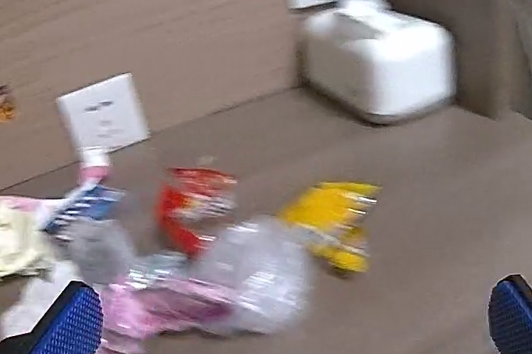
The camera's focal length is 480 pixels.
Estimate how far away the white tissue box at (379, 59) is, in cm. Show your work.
Physical size ≈ 12.0 cm
Opposite edges: (379, 7), (379, 123)
Size in pixels = 123 − 7 = 116 px
Depth = focal length × physical size ÷ size in pixels = 480 × 12.0 ÷ 116 = 49.7 cm
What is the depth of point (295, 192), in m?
0.42
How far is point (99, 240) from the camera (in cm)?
33.1
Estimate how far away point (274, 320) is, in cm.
27.5
